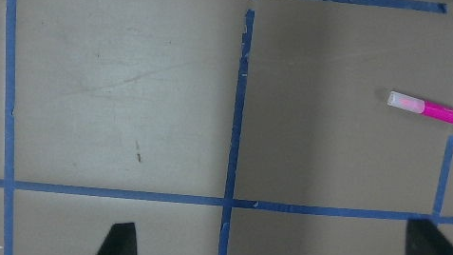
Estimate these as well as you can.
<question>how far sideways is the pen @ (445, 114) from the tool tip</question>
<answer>Best guess: 0.214 m to the right.</answer>
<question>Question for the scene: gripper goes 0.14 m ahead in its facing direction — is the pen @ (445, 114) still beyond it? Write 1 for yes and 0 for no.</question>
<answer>1</answer>
